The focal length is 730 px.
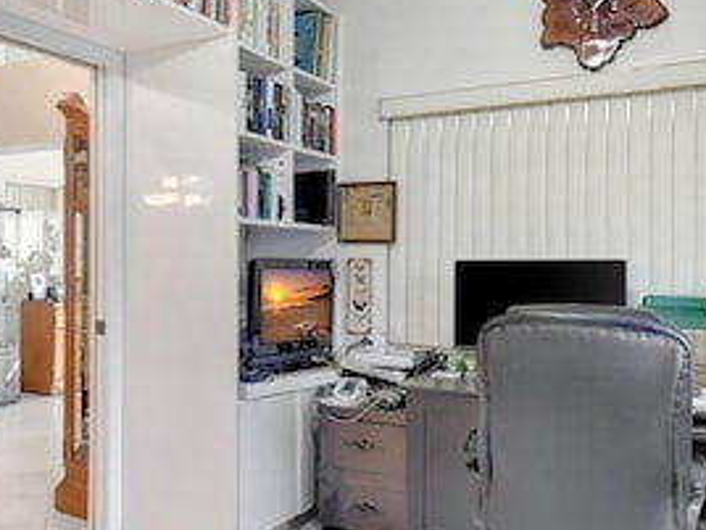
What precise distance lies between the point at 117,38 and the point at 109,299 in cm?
108

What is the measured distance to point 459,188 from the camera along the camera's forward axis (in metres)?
3.58

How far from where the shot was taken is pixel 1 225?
6.16 meters

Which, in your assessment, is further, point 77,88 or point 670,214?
point 77,88

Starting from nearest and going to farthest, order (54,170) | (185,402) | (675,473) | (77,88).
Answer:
1. (675,473)
2. (185,402)
3. (77,88)
4. (54,170)

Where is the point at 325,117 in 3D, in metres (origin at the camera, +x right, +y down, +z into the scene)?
(-0.16, -0.74, 3.73)

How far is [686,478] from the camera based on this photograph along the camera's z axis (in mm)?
2134

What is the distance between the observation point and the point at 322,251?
381 centimetres

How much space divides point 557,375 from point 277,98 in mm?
1844

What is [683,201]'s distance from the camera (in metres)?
3.23

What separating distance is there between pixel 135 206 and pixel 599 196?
6.56ft

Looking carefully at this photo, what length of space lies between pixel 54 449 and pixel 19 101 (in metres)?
2.46

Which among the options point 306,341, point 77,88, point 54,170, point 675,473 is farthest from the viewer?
point 54,170

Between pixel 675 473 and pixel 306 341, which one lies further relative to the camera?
pixel 306 341

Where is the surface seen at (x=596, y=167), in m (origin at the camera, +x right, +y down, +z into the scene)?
(1.02, -0.42, 3.35)

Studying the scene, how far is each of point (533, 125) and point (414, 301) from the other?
3.20 feet

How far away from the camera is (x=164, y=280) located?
2967 mm

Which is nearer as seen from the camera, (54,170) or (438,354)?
(438,354)

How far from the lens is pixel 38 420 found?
539 centimetres

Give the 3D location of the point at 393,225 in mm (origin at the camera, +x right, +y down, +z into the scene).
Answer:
(175, -194, 3687)

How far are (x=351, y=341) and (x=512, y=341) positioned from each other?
165 cm

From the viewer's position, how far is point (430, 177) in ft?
11.9

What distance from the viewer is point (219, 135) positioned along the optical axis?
2.86 meters
